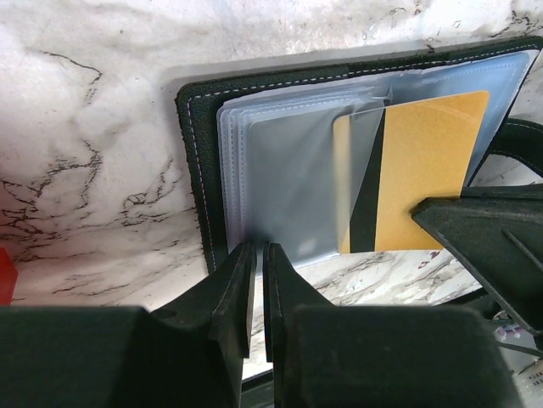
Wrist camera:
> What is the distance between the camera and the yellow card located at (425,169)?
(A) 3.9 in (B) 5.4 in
B
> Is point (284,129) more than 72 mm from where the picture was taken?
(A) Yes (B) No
A
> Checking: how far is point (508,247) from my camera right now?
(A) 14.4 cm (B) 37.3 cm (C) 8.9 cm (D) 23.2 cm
A
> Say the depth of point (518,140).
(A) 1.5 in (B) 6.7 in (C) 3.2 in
B
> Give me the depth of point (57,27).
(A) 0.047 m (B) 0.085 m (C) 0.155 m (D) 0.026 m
B
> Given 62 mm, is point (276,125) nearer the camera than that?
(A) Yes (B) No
B
